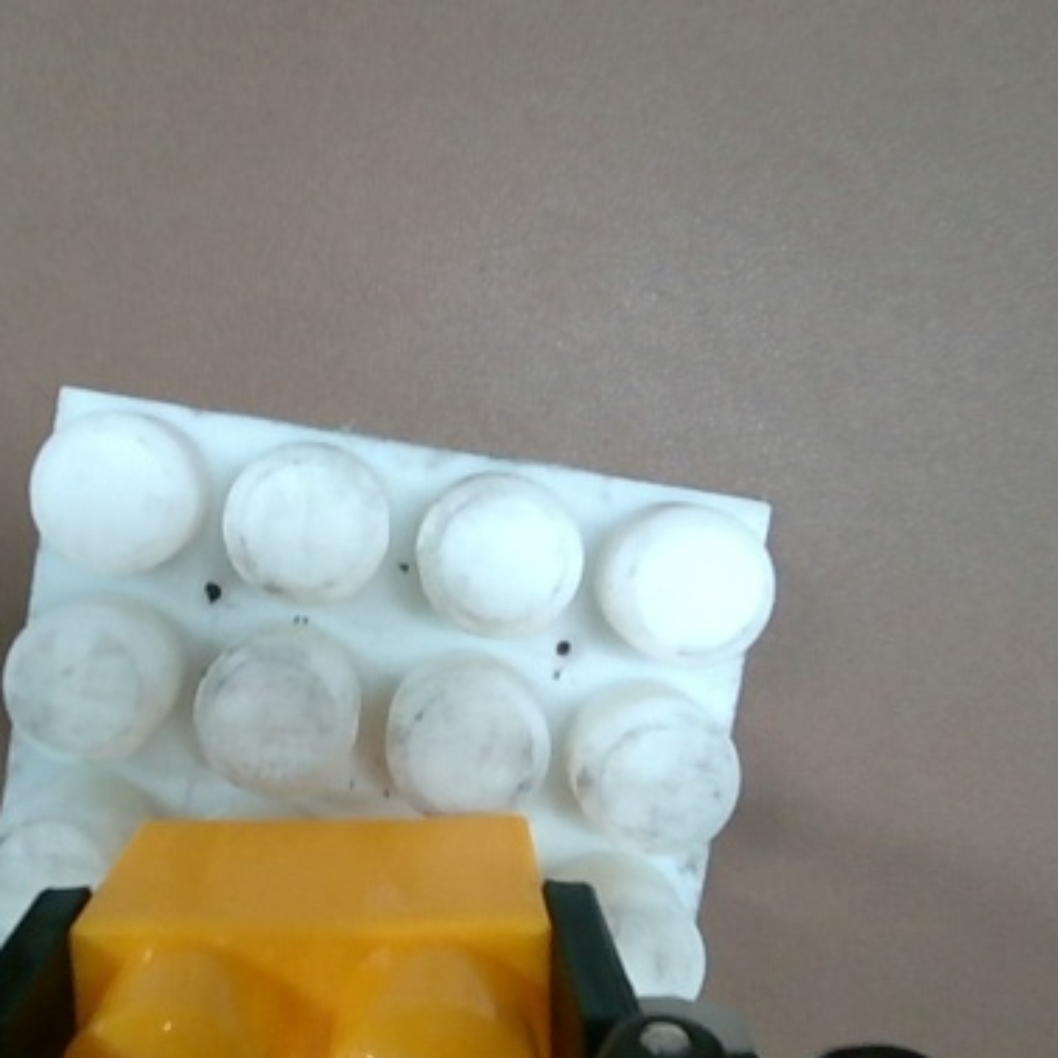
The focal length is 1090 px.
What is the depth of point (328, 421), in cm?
19.4
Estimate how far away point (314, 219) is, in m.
0.192
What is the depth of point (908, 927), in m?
0.200
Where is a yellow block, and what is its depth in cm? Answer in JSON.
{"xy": [295, 983], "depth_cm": 13.2}
